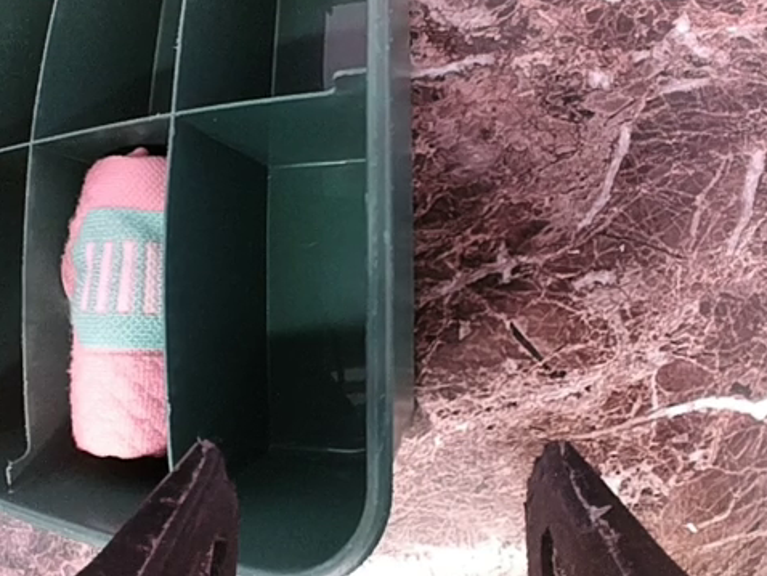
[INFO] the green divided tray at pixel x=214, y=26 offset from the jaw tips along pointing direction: 12.5 cm
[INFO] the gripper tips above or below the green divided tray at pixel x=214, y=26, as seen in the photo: Below
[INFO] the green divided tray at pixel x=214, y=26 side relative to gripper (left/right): Left
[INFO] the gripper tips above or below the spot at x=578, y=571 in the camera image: Above
